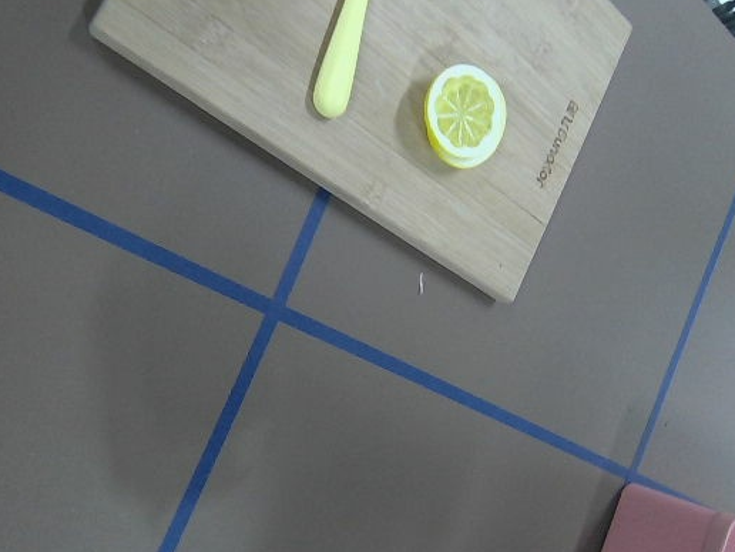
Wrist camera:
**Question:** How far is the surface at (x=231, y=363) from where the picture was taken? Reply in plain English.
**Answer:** Roughly 40.1 centimetres.

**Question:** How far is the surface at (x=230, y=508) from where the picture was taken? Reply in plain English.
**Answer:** Roughly 41.0 centimetres.

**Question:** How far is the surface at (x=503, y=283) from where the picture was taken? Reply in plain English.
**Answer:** Roughly 48.9 centimetres.

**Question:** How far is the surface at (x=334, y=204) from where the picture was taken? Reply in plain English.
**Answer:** Roughly 42.8 centimetres.

